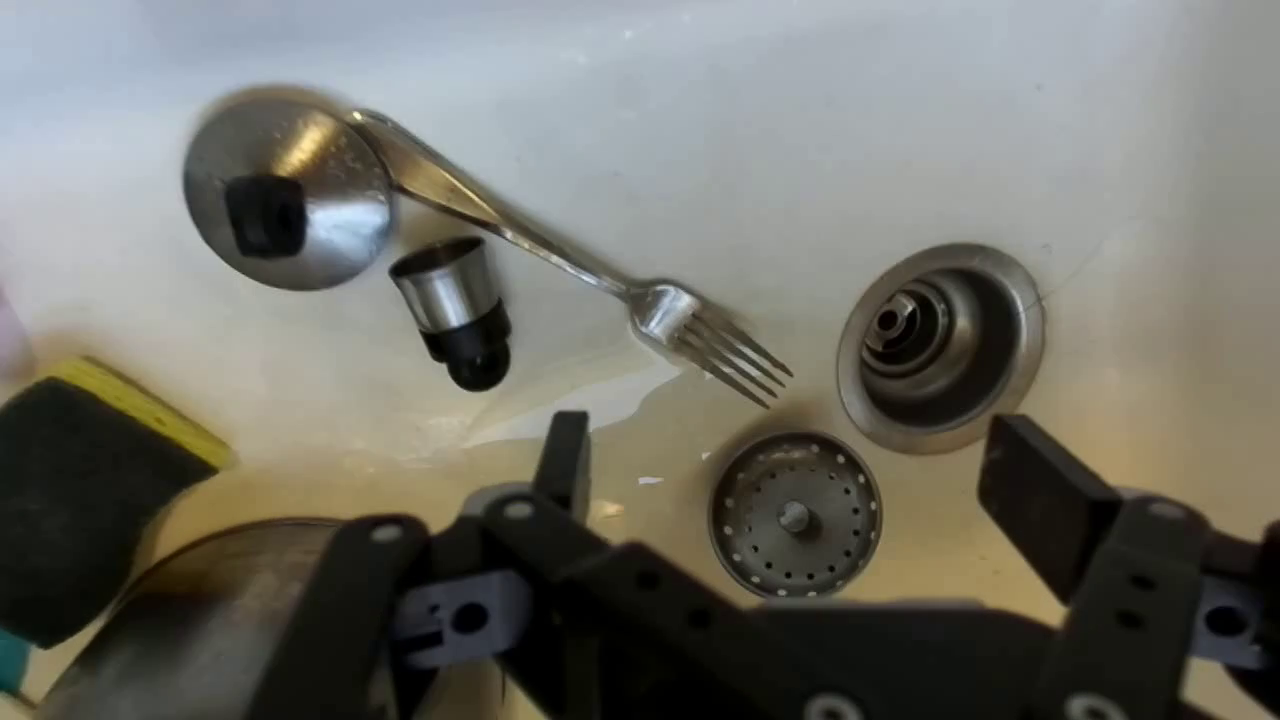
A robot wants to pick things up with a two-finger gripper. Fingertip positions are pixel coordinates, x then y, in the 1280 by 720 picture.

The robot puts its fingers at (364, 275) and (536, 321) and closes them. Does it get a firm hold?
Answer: Yes

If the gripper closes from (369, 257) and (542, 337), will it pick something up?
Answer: Yes

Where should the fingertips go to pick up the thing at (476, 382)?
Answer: [[402, 332], [529, 293]]

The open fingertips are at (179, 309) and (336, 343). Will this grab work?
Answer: No

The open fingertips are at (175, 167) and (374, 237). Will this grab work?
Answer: Yes

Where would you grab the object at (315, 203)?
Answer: [[217, 132], [305, 294]]

